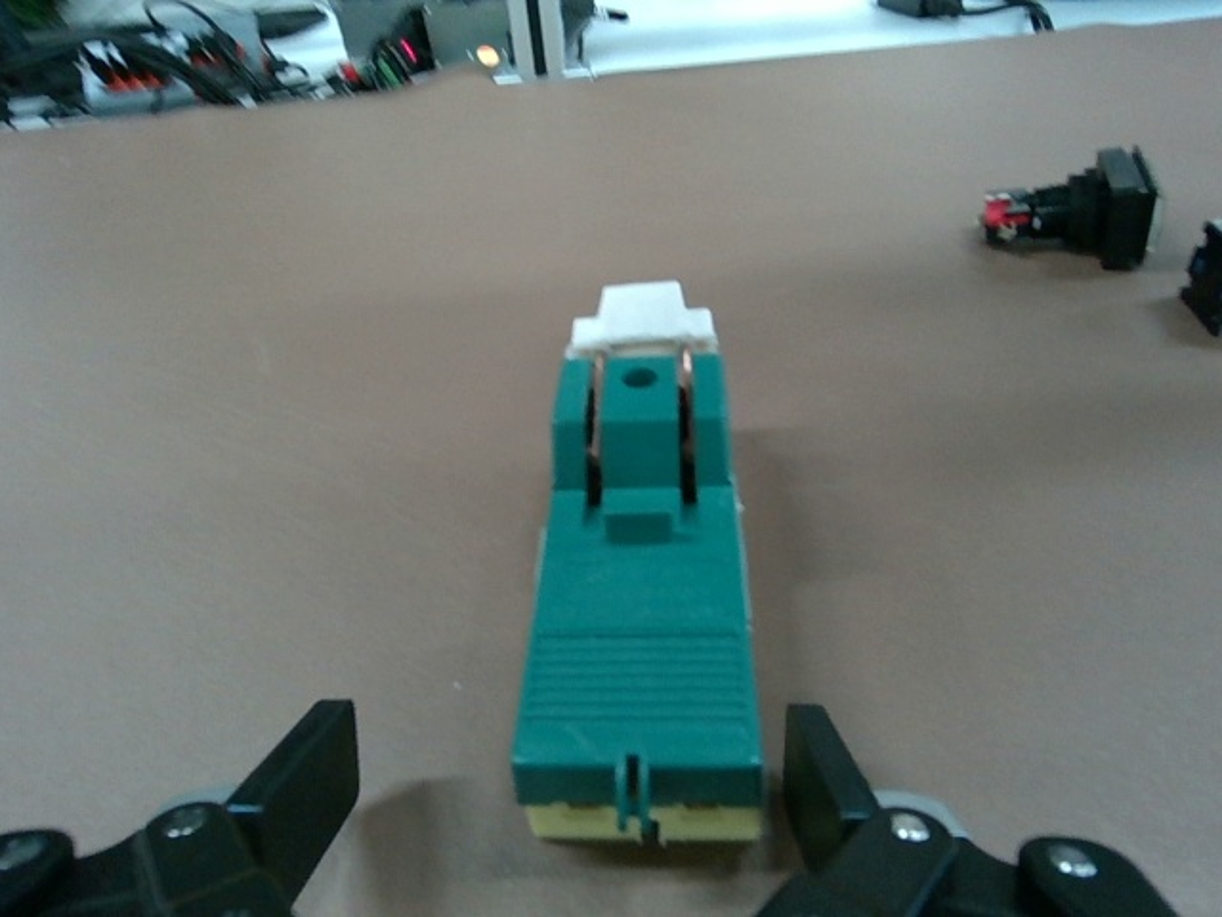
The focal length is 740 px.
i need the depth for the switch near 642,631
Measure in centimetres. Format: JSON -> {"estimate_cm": 14.5}
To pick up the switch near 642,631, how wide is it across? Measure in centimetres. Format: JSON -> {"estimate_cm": 4.4}
